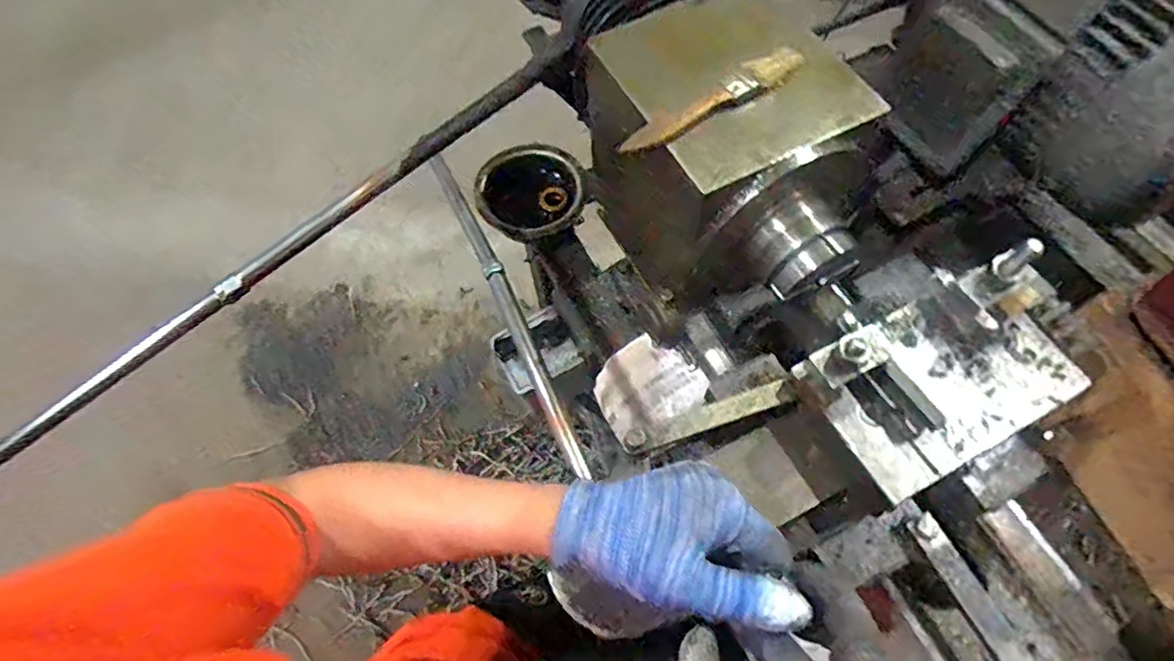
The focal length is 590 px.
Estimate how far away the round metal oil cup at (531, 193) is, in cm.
71.7
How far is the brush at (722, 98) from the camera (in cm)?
41.1
